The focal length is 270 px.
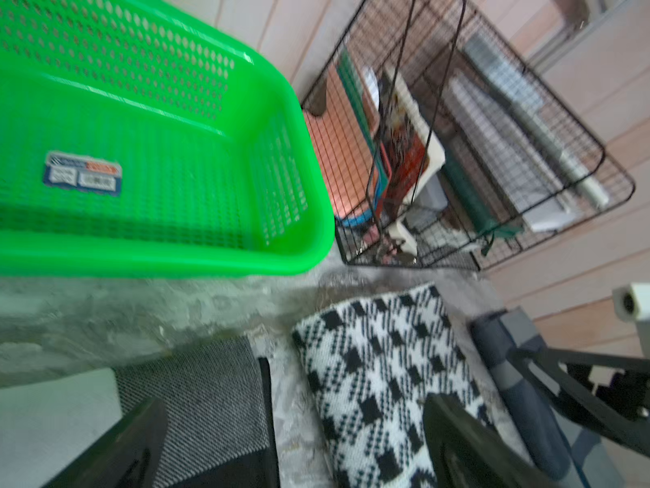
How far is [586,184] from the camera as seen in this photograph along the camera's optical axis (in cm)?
38.3

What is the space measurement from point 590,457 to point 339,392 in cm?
48.8

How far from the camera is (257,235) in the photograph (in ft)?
0.984

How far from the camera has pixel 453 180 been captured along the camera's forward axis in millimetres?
462

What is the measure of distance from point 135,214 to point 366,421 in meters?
0.267

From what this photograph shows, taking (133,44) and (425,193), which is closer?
(133,44)

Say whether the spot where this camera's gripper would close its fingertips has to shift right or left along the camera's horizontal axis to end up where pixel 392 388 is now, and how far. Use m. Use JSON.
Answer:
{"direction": "right", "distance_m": 0.075}

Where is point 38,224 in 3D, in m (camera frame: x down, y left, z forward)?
(-0.014, 0.220, 0.186)

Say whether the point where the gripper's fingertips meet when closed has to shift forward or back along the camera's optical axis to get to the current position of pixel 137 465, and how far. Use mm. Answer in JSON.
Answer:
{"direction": "back", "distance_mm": 23}

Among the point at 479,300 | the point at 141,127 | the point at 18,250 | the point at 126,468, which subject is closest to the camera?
the point at 126,468

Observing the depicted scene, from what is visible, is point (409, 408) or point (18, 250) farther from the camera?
point (409, 408)

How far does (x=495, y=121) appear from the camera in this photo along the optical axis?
0.438 metres

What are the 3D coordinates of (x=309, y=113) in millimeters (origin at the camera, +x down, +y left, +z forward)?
(-219, 31, 495)

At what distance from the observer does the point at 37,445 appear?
0.463 feet

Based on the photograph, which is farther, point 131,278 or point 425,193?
point 425,193

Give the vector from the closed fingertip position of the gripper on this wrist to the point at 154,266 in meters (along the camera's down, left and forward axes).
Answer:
(-0.041, 0.080, 0.042)

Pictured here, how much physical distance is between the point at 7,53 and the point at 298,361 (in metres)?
0.377

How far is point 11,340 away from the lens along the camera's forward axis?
6.01 inches

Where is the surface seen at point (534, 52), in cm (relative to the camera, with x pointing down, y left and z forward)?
(-36.8, -42.6, 62.1)

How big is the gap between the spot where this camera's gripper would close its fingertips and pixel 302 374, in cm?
18.7

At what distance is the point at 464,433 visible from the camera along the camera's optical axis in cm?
7.7

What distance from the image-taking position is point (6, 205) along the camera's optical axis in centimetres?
17.9

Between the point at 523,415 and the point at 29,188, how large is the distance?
63.5 centimetres

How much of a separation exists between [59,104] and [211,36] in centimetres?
15.9

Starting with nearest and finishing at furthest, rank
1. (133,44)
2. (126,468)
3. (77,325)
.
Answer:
(126,468)
(77,325)
(133,44)

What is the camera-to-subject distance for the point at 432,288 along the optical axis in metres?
0.359

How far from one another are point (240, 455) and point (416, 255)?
1.100 feet
